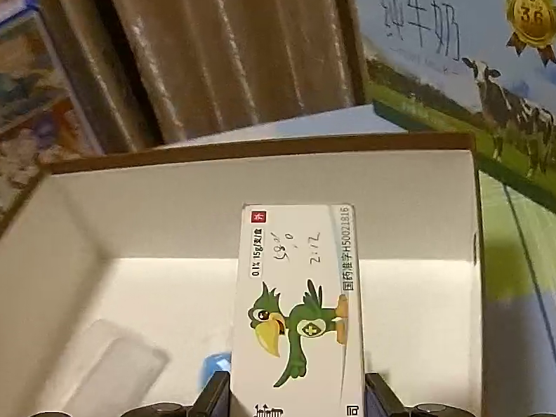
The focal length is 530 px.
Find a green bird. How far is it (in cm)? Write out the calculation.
Location: (307, 320)
Edge pixels: (258, 340), (346, 304)
Span in pixels = √((346 − 258)² + (340 − 304)²) = 95 px
Actual span ≈ 2.6 cm
Distance from the camera = focal length × actual span ÷ span in pixels = 530 × 2.6 ÷ 95 = 14.5 cm
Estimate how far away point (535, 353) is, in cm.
32.3
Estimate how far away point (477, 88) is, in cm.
39.4
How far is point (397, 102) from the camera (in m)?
0.50
